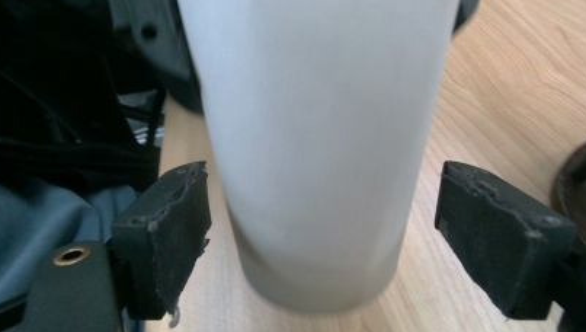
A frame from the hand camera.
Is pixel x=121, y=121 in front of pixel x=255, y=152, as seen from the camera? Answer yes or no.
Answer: No.
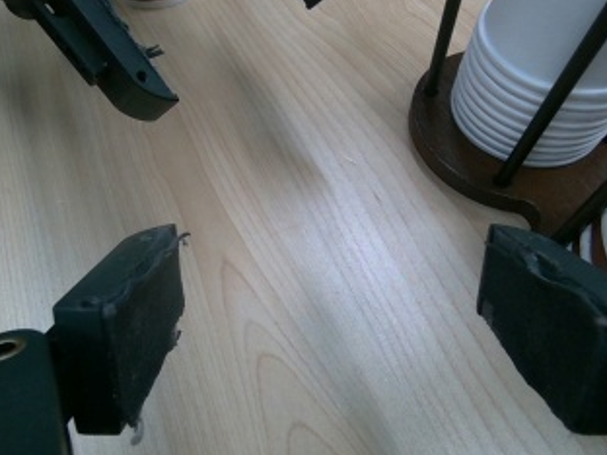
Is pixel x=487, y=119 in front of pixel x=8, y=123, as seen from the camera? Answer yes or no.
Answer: Yes.
